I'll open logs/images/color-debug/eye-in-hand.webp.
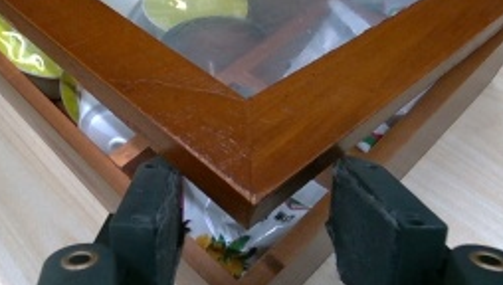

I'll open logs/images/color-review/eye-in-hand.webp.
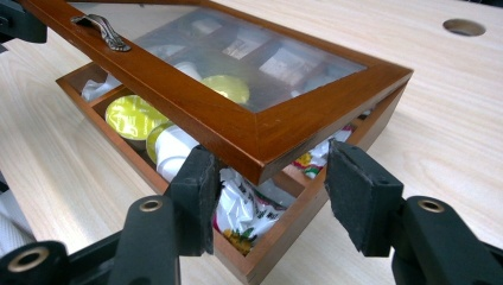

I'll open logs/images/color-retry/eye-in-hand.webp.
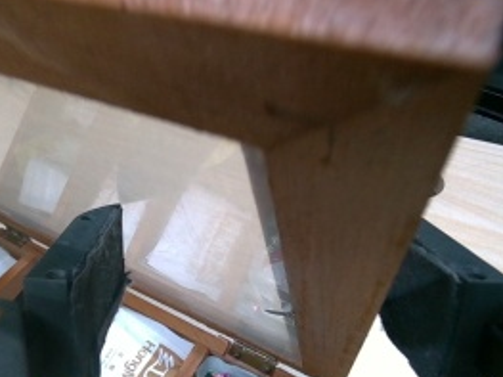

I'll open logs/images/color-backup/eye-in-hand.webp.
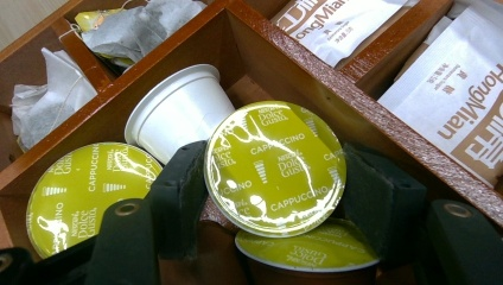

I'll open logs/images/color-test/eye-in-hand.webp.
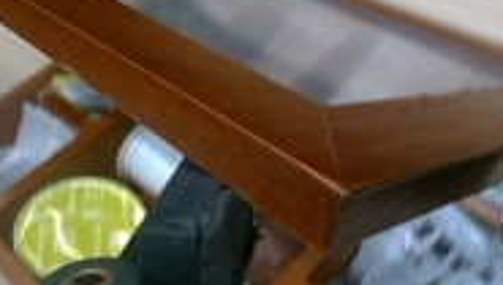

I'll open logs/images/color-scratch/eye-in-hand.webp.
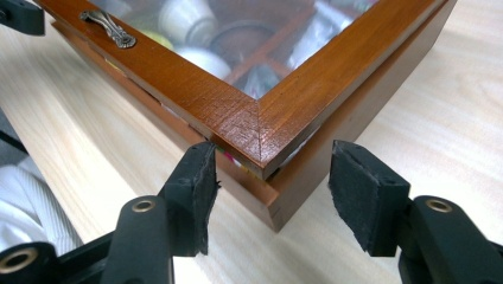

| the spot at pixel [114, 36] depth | 14.1 cm |
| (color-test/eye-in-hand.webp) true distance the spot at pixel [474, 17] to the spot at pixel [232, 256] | 30.7 cm |
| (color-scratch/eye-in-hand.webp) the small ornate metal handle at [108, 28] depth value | 14.7 cm |
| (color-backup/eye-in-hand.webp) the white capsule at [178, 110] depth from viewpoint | 10.1 cm |
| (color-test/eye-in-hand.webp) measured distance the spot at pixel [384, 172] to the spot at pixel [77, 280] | 3.9 cm |
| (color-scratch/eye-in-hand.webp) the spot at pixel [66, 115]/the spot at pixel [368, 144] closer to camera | the spot at pixel [368, 144] |
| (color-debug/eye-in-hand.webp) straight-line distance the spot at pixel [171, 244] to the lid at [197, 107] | 3.3 cm |
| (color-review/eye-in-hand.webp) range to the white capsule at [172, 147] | 17.9 cm |
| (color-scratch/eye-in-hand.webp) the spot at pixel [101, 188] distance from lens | 18.5 cm |
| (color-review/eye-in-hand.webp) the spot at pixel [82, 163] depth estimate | 24.5 cm |
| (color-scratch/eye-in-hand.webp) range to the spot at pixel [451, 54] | 19.8 cm |
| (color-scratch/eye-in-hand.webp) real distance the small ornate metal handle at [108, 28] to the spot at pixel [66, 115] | 12.9 cm |
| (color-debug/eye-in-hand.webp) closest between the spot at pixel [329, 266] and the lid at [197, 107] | the lid at [197, 107] |
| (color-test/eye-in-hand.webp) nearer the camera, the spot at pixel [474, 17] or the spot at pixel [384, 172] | the spot at pixel [384, 172] |
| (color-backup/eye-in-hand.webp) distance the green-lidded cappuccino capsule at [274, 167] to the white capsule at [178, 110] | 4.6 cm |
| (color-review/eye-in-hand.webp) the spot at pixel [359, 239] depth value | 7.5 cm |
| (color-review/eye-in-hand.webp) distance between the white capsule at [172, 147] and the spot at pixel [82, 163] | 12.7 cm |
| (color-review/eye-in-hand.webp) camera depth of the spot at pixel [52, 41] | 41.0 cm |
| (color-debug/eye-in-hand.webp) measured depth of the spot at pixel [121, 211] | 7.2 cm |
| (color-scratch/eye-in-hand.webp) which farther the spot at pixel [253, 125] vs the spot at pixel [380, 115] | the spot at pixel [380, 115] |
